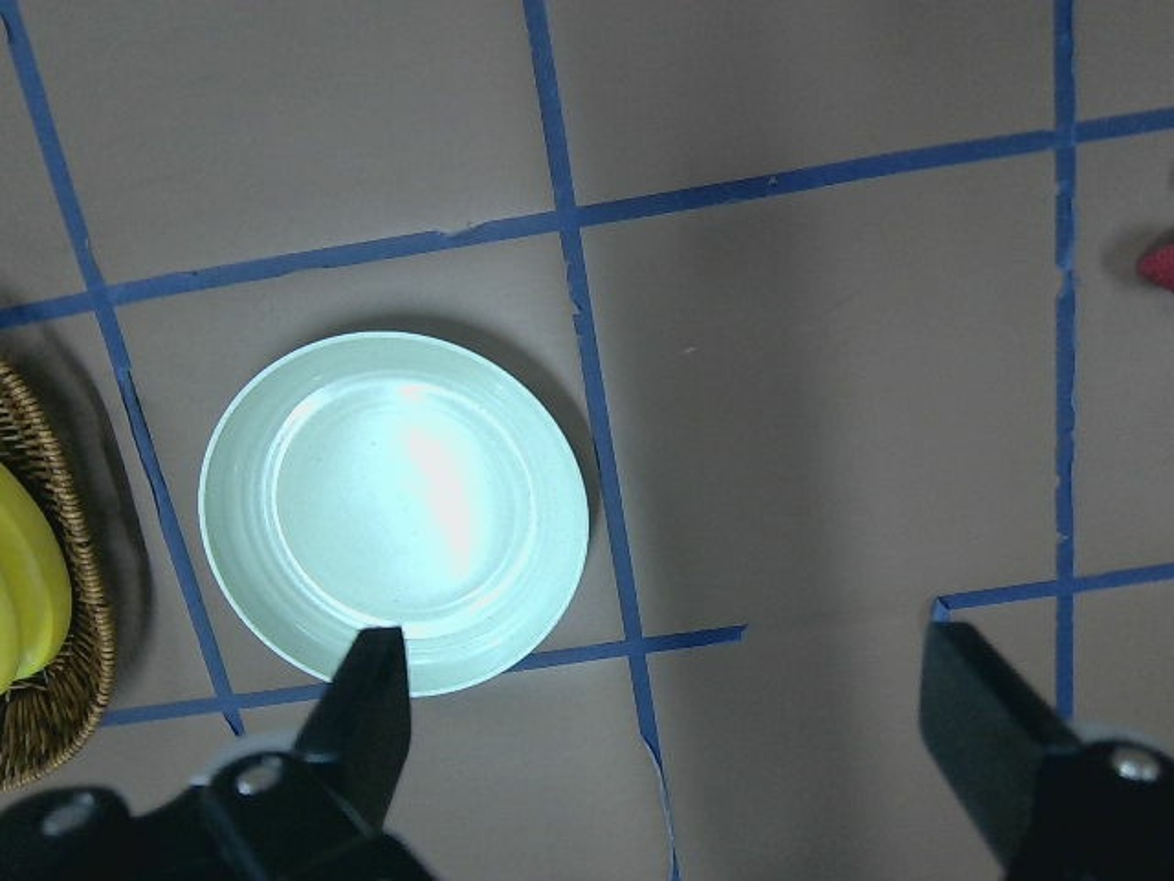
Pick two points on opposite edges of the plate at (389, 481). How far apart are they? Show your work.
Actual size ≈ 19.6 cm
Edge pixels: (200, 476), (585, 545)
Apparent size = √((585 - 200)² + (545 - 476)²) = 391 px
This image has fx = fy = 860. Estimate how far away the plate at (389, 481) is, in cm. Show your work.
Depth = focal length · actual size / apparent size = 860 · 19.6 / 391 = 43.1 cm
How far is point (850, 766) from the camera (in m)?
0.505
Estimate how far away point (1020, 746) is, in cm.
11.0
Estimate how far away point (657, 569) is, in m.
0.469
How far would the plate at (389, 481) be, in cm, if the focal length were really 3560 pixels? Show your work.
Depth = focal length · actual size / apparent size = 3560 · 19.6 / 391 = 178.5 cm
